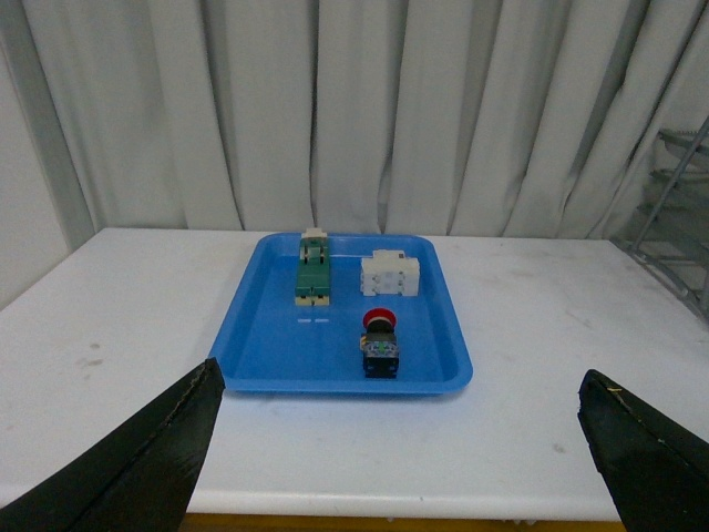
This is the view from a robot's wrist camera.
How far do the fingertips need to slide left or right to match up with the blue tray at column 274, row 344? Report lengths in mm. A rough figure will do.
=> Left: 100 millimetres.
How deep is the blue tray relative to the fingertips, in the gripper's pointing direction? Report lengths in mm. A rough figure will do.
=> 323 millimetres.
